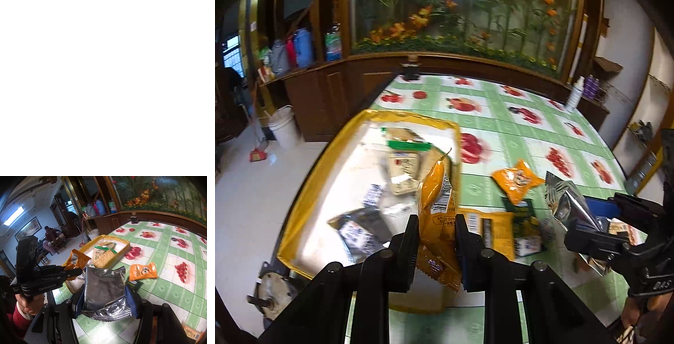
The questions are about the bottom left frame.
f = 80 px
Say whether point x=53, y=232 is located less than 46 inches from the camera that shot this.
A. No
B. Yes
A. No
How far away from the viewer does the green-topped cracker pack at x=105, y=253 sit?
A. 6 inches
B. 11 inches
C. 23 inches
B. 11 inches
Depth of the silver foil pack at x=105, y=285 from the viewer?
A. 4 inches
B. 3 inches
A. 4 inches
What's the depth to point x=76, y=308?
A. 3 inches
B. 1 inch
A. 3 inches
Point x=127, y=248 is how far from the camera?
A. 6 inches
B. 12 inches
B. 12 inches
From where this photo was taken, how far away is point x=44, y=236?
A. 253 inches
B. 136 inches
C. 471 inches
B. 136 inches
